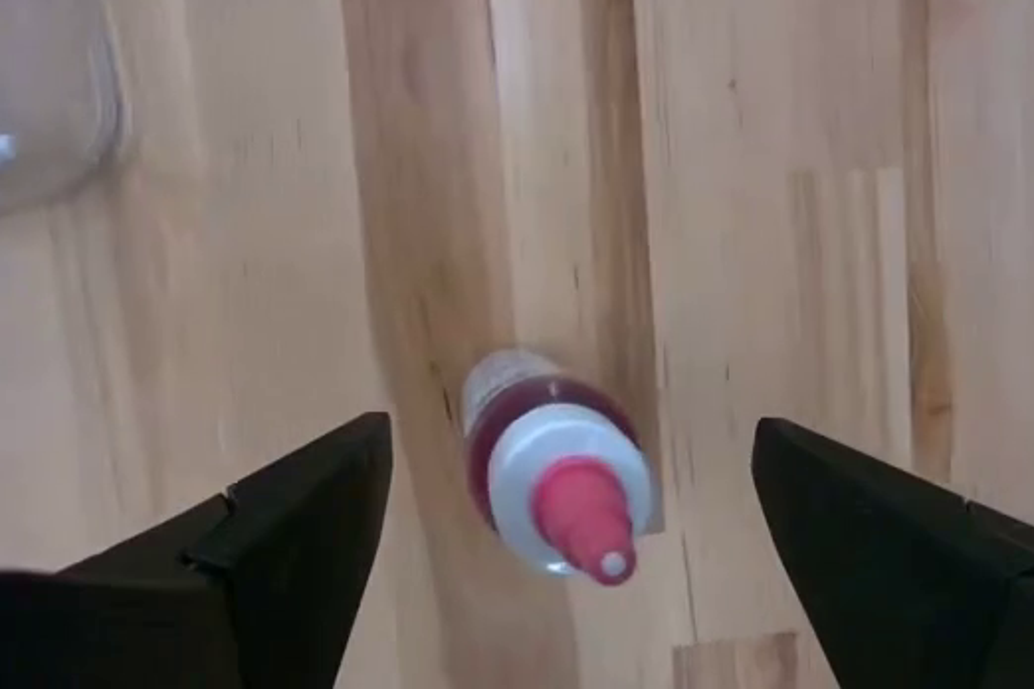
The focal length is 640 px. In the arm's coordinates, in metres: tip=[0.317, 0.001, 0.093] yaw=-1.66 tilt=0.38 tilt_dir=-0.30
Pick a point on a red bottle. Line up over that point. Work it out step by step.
Red bottle: at (553, 470)
Going straight down, the gripper lands at: (587, 451)
Error right in the picture ≈ -0.007 m
Error up in the picture ≈ -0.002 m
Picture right, in the arm's axes = (cos(yaw), sin(yaw)) = (cos(-1.66), sin(-1.66)) = (-0.089, -0.996)
Picture up, in the arm's axes = (-sin(yaw), cos(yaw)) = (0.996, -0.089)
Move = error right × picture right + error up × picture up = -0.007 × (-0.089, -0.996) + (-0.002) × (0.996, -0.089) = (-0.001, 0.007) m
Target = tip + move = (0.317, 0.001) + (-0.001, 0.007) = (0.316, 0.008) m
Distance to move = √((-0.001)² + 0.007²) = 0.007 m
Lined up already (within 0.02 m)? 0.007 < 0.02, so yes
